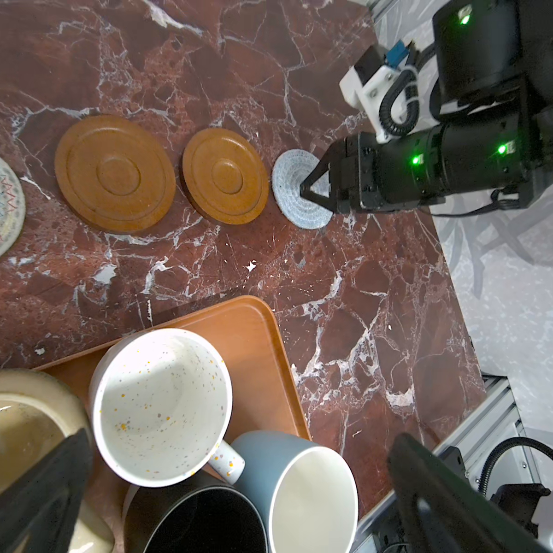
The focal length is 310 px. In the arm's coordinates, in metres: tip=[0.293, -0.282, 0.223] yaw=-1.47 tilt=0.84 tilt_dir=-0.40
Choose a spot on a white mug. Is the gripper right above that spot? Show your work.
White mug: pixel (161, 394)
Where the gripper would land: (123, 393)
Error right in the picture ≈ 0.033 m
Error up in the picture ≈ -0.002 m
Picture right, in the arm's axes = (cos(yaw), sin(yaw)) = (cos(-1.47), sin(-1.47)) = (0.101, -0.995)
Picture up, in the arm's axes = (-sin(yaw), cos(yaw)) = (0.995, 0.101)
Move = error right × picture right + error up × picture up = 0.033 × (0.101, -0.995) + (-0.002) × (0.995, 0.101) = (0.001, -0.033) m
Target = tip + move = (0.293, -0.282) + (0.001, -0.033) = (0.294, -0.315) m
Distance to move = √(0.001² + (-0.033)²) = 0.033 m
Lined up (within 0.02 m)? 0.033 ≥ 0.02, so no
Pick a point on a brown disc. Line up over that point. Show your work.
Brown disc: pixel (115, 175)
Where the gripper would land: (123, 393)
Error right in the picture ≈ -0.023 m
Error up in the picture ≈ 0.188 m
Picture right, in the arm's axes = (cos(yaw), sin(yaw)) = (cos(-1.47), sin(-1.47)) = (0.101, -0.995)
Picture up, in the arm's axes = (-sin(yaw), cos(yaw)) = (0.995, 0.101)
Move = error right × picture right + error up × picture up = -0.023 × (0.101, -0.995) + 0.188 × (0.995, 0.101) = (0.185, 0.042) m
Target = tip + move = (0.293, -0.282) + (0.185, 0.042) = (0.478, -0.240) m
Distance to move = √(0.185² + 0.042²) = 0.190 m
Lined up before the move (within 0.02 m)? 0.190 ≥ 0.02, so no
